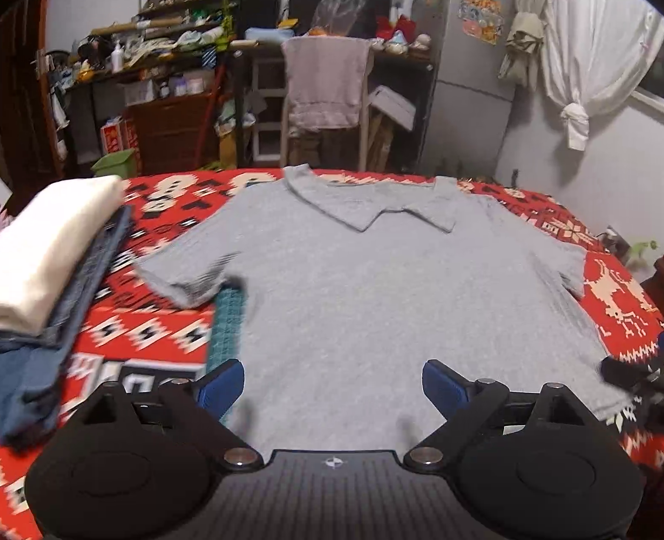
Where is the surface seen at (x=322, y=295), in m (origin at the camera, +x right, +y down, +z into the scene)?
(-0.008, 0.021, 0.260)

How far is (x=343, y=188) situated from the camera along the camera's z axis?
39.7cm

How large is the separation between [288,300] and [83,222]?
231 millimetres

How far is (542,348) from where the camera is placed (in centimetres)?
23.6

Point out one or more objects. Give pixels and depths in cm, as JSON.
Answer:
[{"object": "green cutting mat", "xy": [227, 321], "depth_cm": 23.1}, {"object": "towel", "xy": [324, 88], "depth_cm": 103.3}, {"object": "grey polo shirt", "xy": [369, 292], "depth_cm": 26.8}]

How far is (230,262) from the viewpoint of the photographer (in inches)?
10.82

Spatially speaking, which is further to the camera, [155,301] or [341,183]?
[341,183]

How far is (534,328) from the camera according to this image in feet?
0.829

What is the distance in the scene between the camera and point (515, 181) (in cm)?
149.2

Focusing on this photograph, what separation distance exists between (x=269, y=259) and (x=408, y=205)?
0.194 meters

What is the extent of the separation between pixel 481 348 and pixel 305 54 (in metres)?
1.112

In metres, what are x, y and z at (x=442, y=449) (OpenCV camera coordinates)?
(0.025, 0.040, 0.060)

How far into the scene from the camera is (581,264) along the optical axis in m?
0.343

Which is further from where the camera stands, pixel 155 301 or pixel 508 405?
pixel 155 301

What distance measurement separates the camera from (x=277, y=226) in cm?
32.7

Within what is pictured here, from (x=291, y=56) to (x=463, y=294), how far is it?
106.4 cm

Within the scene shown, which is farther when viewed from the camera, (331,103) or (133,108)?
(133,108)

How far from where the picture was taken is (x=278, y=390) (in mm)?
192
